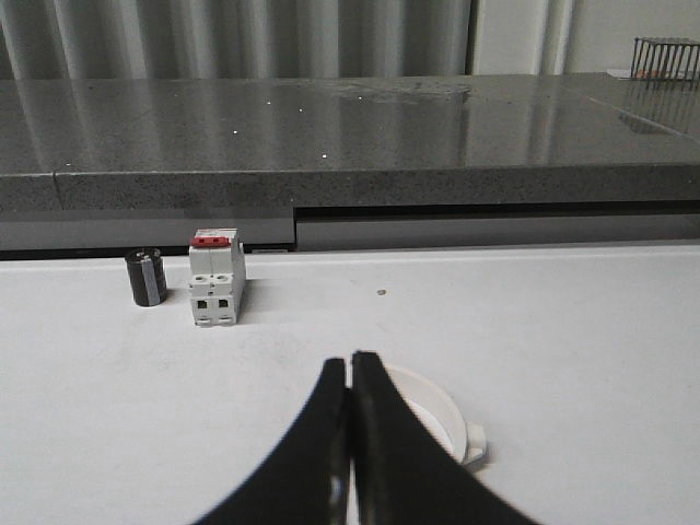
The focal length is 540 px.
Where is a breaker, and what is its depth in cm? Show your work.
Pixel: (217, 263)
Opposite edges: (217, 229), (217, 324)
Size in the image = 324 - 229 = 95 px
Physical size ≈ 8.2 cm
Distance = focal length * physical size / size in the image = 540 * 8.2 / 95 = 46.6 cm
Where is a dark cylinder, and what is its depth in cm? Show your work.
Pixel: (144, 263)
Opposite edges: (141, 248), (153, 305)
Size in the image = sqrt((153 - 141)^2 + (305 - 248)^2) = 58 px
Physical size ≈ 5.2 cm
Distance = focal length * physical size / size in the image = 540 * 5.2 / 58 = 48.4 cm
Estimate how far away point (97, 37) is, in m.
1.05
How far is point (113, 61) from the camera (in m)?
1.07
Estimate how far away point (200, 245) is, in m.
0.45
